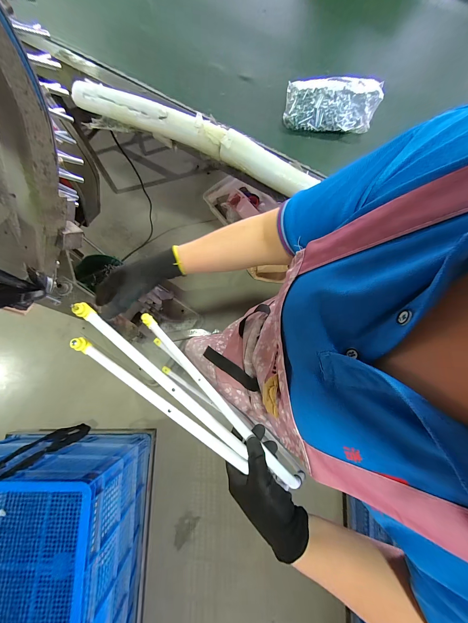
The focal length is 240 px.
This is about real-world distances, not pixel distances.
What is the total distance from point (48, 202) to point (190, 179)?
187.6 cm

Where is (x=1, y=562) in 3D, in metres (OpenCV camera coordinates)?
(-1.018, 1.099, 1.058)

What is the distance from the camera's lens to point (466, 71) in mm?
1005

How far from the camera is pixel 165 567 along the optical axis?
1.141m

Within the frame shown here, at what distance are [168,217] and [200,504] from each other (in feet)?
5.639

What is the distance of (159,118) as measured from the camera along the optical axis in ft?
2.349

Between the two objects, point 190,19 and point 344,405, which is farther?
point 190,19

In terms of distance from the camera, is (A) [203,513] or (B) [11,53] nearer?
(B) [11,53]

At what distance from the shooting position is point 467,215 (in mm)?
161

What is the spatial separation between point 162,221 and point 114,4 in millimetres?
955

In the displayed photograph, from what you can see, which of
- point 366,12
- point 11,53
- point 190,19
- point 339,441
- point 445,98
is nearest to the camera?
point 11,53

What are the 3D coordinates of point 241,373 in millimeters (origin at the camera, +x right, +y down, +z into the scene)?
(18, 140, 548)

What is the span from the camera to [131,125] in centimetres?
76.7

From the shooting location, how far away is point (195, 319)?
139.2 centimetres

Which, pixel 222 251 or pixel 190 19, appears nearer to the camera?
pixel 222 251

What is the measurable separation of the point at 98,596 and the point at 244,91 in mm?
1659

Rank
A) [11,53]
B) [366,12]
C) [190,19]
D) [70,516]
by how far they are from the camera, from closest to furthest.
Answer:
1. [11,53]
2. [190,19]
3. [366,12]
4. [70,516]

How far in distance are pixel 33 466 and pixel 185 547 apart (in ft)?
3.044

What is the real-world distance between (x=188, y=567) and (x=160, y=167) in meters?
2.535

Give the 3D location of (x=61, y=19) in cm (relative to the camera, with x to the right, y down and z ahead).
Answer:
(-77.6, -131.1, 108.5)

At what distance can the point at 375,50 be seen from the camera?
94.9 cm

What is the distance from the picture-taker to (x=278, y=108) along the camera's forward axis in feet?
2.913

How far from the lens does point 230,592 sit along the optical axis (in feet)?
3.823
